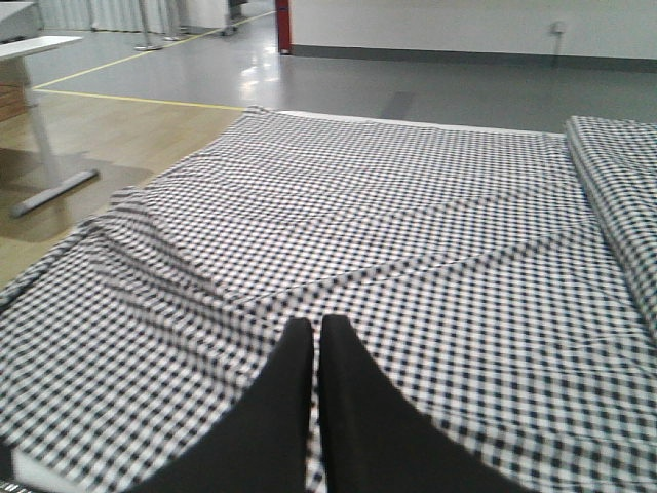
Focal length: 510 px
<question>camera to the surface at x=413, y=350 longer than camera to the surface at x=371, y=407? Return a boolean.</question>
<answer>True</answer>
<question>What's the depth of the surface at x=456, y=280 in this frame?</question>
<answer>~884mm.</answer>
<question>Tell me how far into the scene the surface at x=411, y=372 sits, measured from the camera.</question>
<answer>~703mm.</answer>
